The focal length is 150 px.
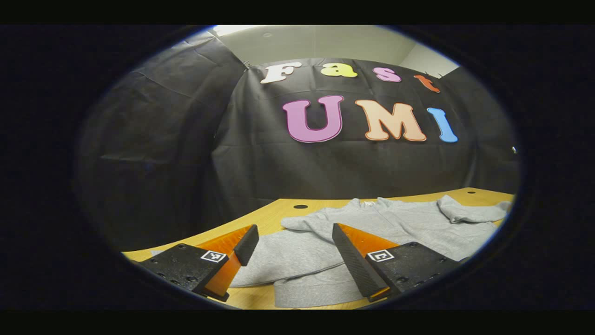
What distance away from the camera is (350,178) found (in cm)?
78.7

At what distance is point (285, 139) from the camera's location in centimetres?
80.7

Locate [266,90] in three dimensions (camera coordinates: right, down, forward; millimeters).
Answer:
(-205, -608, 824)

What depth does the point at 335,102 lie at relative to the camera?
0.803m

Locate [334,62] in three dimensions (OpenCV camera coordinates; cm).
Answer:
(28.6, -95.4, 82.2)

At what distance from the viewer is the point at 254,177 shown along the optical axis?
2.648 ft

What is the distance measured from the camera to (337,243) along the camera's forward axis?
4.85 inches

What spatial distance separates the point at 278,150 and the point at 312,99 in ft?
1.391

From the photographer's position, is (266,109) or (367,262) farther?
(266,109)

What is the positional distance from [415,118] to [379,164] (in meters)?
0.411

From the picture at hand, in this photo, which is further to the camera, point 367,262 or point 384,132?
point 384,132

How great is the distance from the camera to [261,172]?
807 mm

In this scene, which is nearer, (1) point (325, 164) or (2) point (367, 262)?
(2) point (367, 262)

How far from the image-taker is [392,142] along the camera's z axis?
2.237ft

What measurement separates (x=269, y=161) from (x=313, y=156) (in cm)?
24.3

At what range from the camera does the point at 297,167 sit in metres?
0.803

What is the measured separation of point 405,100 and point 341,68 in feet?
1.749

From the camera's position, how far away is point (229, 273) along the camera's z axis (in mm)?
70

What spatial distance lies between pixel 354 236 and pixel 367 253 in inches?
1.25

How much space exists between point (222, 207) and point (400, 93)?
1391 mm

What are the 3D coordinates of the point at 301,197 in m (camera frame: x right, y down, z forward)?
(0.022, 0.163, 0.800)
